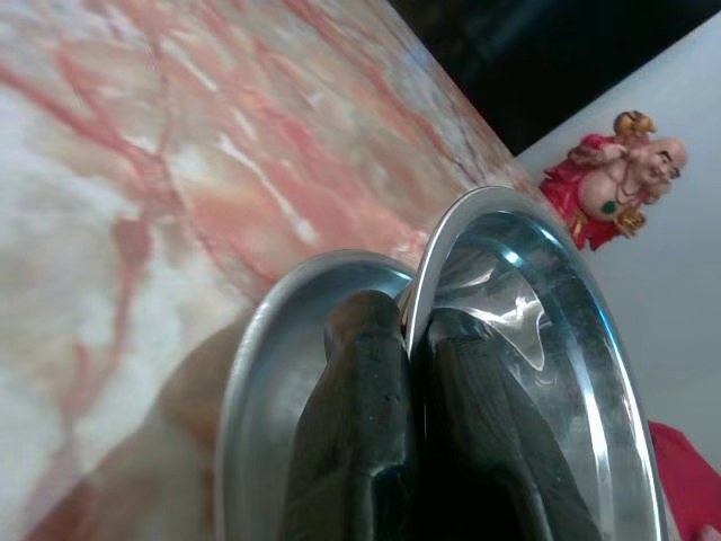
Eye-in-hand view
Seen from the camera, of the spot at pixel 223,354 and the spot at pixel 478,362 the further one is the spot at pixel 223,354.
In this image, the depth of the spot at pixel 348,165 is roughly 32.6 cm.
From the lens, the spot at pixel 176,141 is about 20.9 cm away.
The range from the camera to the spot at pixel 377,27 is 60.7 cm.
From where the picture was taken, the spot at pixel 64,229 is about 14.9 cm away.
